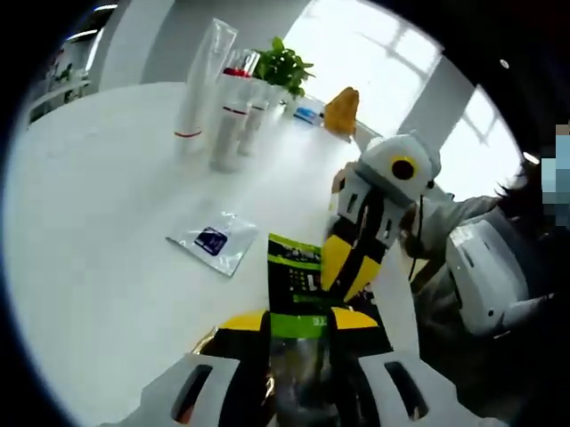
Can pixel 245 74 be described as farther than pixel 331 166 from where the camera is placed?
No

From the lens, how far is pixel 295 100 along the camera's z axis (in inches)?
32.54

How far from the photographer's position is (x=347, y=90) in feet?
3.276

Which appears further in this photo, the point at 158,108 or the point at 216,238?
the point at 158,108

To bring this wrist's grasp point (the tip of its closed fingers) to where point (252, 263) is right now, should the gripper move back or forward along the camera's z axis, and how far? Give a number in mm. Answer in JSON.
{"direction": "forward", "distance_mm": 26}

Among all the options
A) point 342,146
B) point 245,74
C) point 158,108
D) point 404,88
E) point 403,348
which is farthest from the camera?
point 404,88

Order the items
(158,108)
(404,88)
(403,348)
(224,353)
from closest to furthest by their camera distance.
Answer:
1. (224,353)
2. (403,348)
3. (158,108)
4. (404,88)

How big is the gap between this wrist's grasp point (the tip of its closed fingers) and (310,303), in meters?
0.025

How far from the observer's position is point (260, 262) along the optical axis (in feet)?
0.504

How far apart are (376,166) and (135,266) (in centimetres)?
20.8

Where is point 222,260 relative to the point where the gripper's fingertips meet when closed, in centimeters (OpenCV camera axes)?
(-5.4, -2.2, 1.4)

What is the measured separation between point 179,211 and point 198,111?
0.430 feet

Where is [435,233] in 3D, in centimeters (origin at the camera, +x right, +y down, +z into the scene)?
(28.4, 1.9, 30.5)

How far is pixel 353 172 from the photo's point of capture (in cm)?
17.1

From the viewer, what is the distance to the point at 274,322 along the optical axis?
11.9cm

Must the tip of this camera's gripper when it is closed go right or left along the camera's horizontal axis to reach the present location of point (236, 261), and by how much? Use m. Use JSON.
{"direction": "left", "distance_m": 0.043}

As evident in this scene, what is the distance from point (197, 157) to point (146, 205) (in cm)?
11.6

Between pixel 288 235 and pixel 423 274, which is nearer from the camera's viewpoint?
pixel 288 235

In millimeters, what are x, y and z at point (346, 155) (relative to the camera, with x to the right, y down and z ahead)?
(198, -261, 664)

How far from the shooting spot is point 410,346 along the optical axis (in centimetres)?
14.7

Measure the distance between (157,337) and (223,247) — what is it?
0.090 meters

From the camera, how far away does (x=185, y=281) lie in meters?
0.112

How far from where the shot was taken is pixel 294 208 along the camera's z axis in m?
0.235

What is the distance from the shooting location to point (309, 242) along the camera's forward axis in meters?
0.201

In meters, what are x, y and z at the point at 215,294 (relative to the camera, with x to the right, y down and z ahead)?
(-0.054, 0.049, 0.116)

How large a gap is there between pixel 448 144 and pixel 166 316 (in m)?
2.891

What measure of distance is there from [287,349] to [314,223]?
6.01 inches
